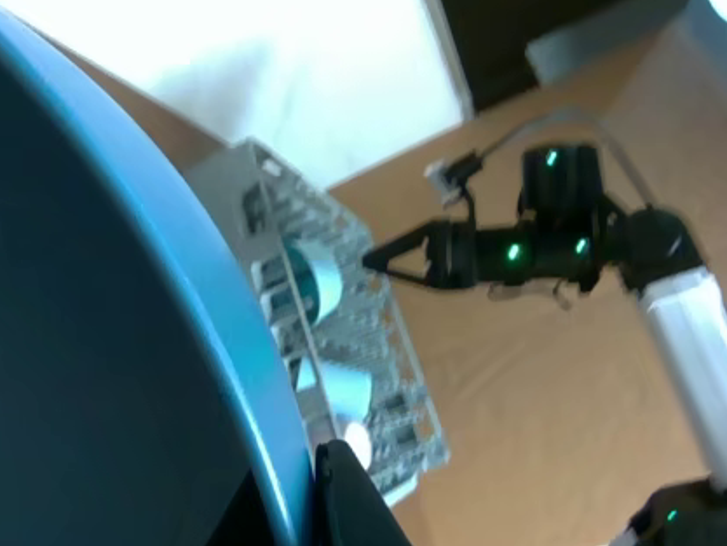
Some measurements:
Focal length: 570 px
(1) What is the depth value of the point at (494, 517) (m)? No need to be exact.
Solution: I'd say 1.07 metres.
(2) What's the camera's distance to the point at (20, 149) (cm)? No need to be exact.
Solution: Roughly 10 centimetres from the viewpoint.
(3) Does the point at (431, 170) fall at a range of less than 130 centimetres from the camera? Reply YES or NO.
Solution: YES
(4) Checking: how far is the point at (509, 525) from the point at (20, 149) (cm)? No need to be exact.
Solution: My estimate is 112 centimetres.
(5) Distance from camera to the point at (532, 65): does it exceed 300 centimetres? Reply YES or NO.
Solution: NO
